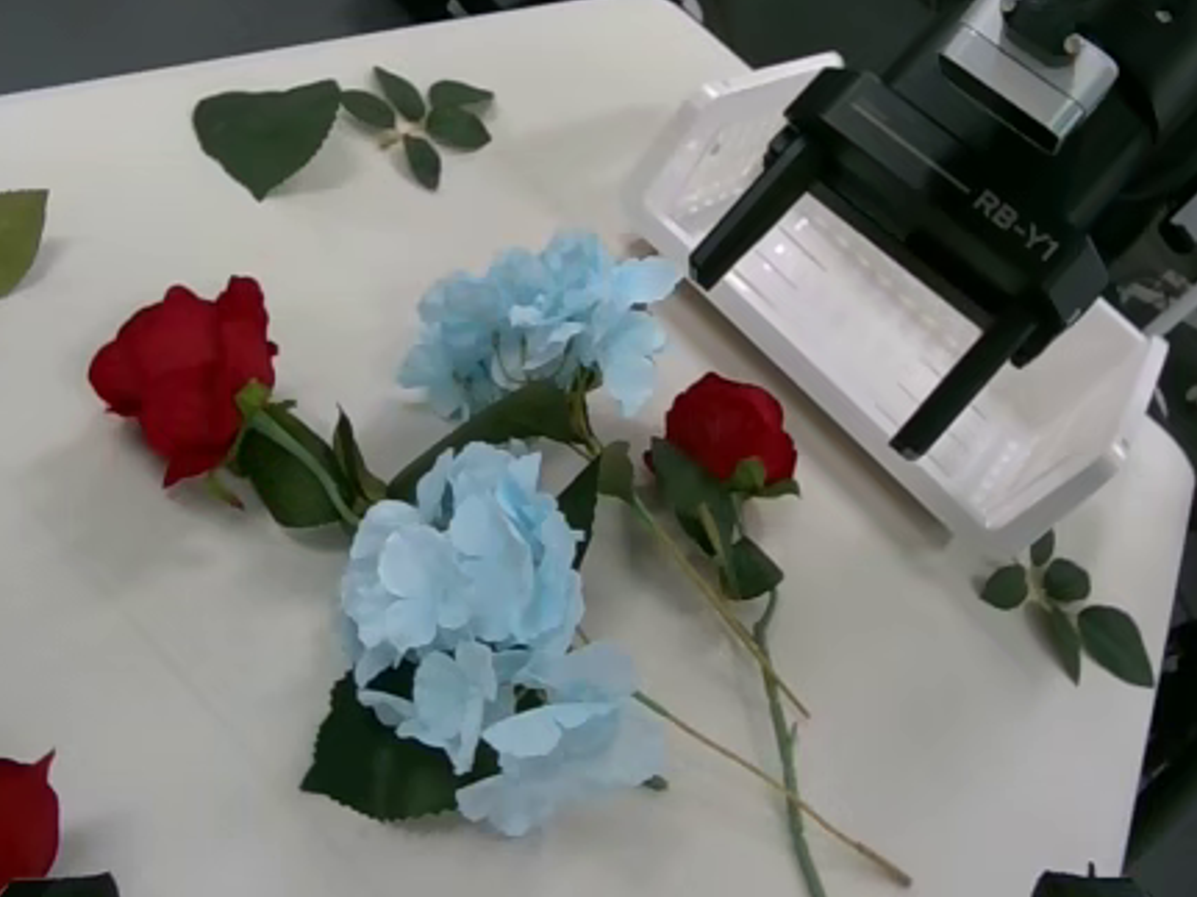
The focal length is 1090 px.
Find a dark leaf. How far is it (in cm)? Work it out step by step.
Position in the image: (254, 140)
Edge pixels: (206, 150), (325, 136)
Size in the image = sqrt((325 - 206)**2 + (150 - 136)**2) = 120 px
Actual size ~ 6.8 cm
Depth = focal length * actual size / size in the image = 1090 * 6.8 / 120 = 61.8 cm
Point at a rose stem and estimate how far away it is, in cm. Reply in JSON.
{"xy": [695, 740], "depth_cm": 51.7}
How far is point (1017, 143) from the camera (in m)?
0.351
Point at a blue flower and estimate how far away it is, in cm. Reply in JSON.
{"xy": [570, 306], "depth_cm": 49.1}
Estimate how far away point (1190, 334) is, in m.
3.325
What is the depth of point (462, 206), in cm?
71.5
